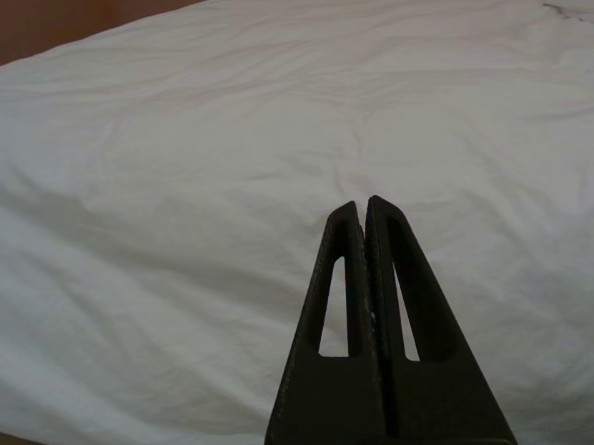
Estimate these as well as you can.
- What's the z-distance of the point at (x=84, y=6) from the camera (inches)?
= 94
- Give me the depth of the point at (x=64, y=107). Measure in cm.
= 61
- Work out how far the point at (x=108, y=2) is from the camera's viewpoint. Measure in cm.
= 258
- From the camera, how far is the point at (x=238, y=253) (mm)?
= 471
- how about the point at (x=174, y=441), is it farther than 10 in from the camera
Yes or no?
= yes
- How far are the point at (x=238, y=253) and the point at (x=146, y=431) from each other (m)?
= 0.22
